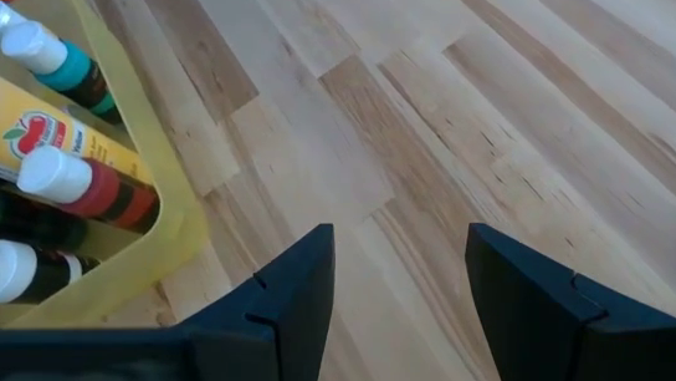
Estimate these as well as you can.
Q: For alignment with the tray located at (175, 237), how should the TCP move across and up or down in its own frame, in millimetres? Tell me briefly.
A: Move the gripper 129 mm left and 71 mm down.
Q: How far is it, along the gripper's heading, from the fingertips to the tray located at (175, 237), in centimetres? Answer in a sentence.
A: To be level with the tray located at (175, 237), the gripper must still advance 11.9 cm.
